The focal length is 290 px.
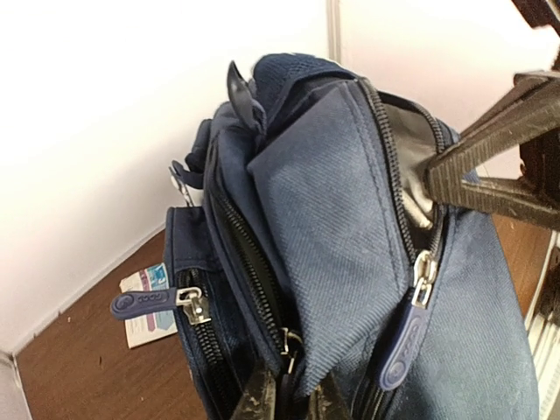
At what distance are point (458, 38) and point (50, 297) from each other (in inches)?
42.39

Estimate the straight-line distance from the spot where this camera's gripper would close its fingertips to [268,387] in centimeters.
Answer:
2.3

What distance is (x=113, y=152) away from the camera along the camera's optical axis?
19.36 inches

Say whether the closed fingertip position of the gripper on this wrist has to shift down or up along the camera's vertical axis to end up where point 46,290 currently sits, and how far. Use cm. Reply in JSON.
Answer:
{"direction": "down", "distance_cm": 10.3}

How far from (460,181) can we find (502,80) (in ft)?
2.001

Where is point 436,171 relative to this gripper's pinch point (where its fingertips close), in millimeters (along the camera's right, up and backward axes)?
(59, 72, -15)

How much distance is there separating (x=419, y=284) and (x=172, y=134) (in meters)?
0.593

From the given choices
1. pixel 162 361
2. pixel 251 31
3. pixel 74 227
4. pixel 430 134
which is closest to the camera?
pixel 430 134

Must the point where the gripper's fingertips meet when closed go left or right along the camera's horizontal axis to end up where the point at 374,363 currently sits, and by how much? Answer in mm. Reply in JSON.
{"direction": "right", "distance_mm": 27}

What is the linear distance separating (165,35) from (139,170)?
27.6 centimetres

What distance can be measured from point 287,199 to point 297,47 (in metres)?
0.736

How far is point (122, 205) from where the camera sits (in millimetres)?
561

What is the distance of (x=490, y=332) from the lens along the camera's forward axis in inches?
3.76

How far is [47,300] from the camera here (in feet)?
1.635

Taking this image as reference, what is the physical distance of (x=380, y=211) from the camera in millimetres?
90

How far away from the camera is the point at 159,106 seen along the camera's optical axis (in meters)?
0.517

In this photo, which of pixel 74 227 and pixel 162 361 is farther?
pixel 74 227

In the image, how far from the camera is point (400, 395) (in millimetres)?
89

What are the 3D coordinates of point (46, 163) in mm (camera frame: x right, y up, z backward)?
(-427, 100, -397)

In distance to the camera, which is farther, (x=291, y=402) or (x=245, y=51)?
(x=245, y=51)

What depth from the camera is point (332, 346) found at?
0.076m

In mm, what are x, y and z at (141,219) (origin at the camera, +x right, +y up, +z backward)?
(-331, 1, -612)

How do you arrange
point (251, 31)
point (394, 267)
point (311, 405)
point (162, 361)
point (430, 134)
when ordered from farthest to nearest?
point (251, 31), point (162, 361), point (430, 134), point (394, 267), point (311, 405)

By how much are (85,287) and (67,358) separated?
0.169 meters

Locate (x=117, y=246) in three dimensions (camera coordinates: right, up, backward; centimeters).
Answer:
(-38.7, -6.1, -59.5)

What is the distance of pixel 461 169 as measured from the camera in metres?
0.103

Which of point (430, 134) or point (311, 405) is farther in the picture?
point (430, 134)
